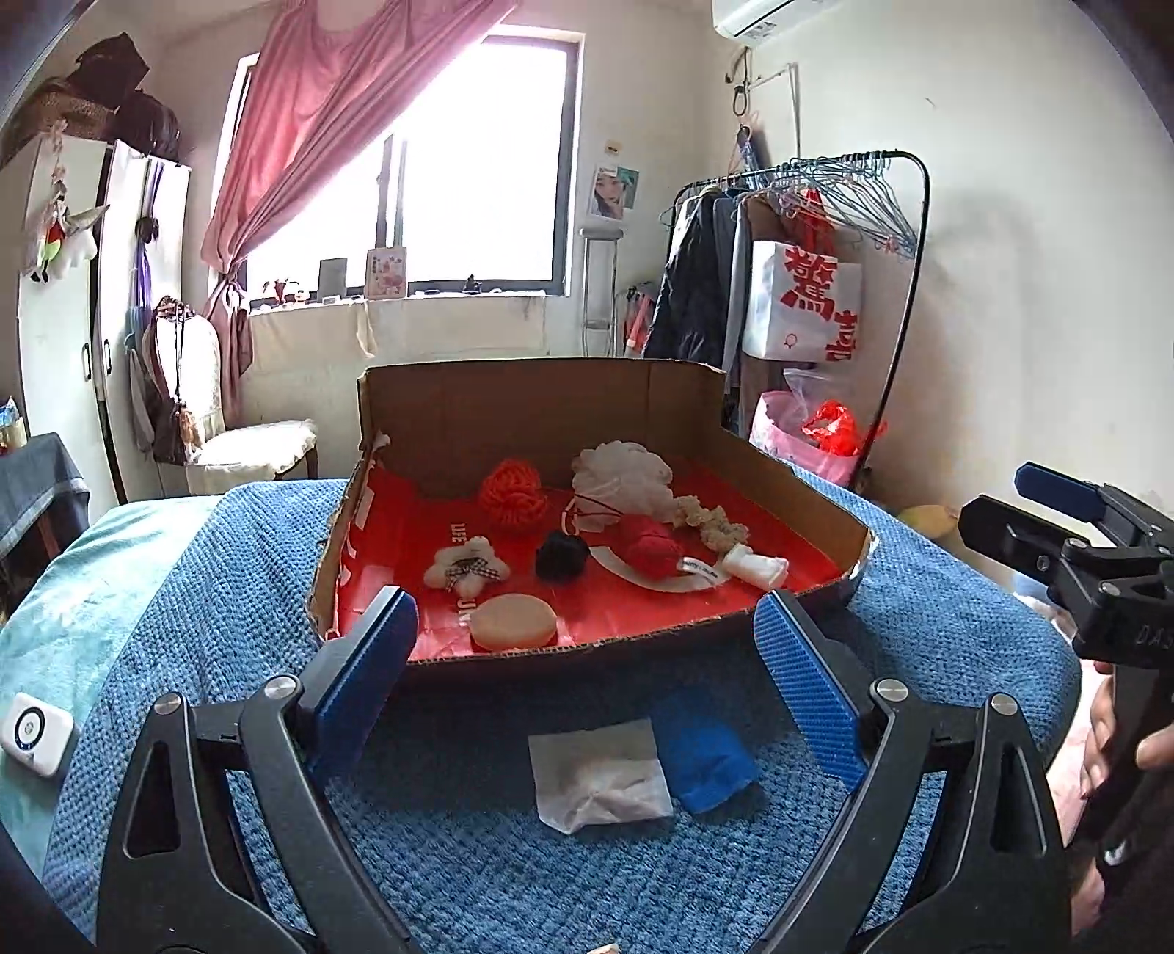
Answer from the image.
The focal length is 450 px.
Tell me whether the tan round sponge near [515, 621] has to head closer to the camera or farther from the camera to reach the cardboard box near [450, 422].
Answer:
farther
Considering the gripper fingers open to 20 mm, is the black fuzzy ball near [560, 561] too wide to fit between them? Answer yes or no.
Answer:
yes
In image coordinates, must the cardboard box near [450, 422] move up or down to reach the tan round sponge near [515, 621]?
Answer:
down
